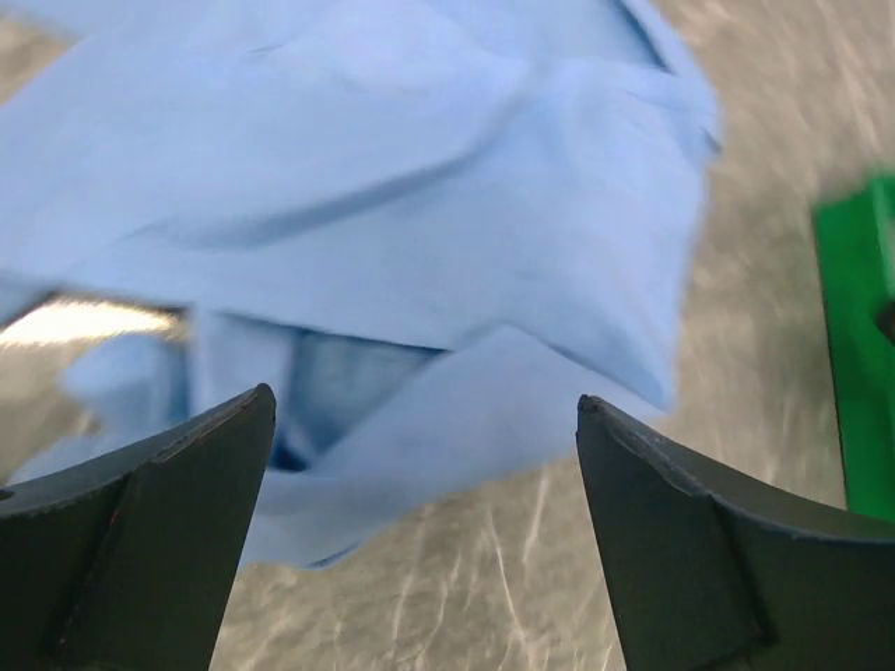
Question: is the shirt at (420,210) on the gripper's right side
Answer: no

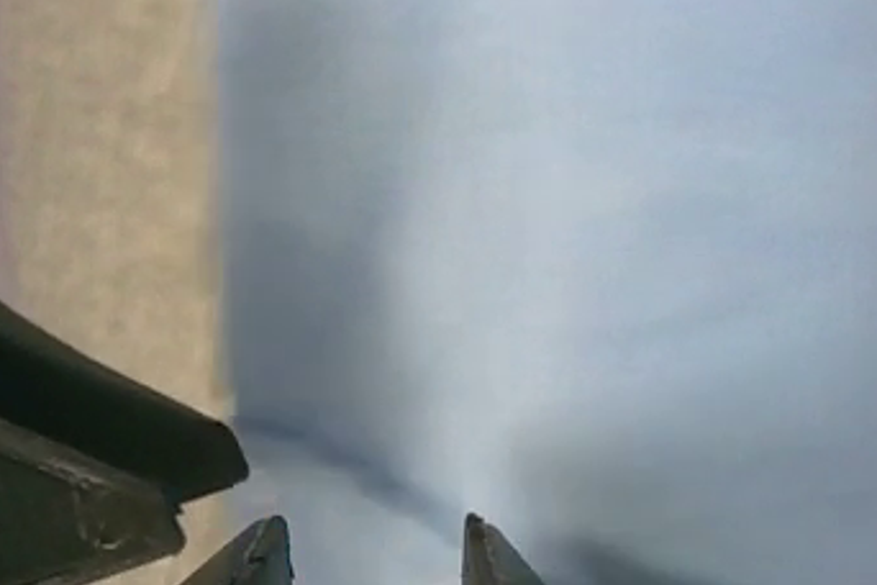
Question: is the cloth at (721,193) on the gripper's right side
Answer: yes

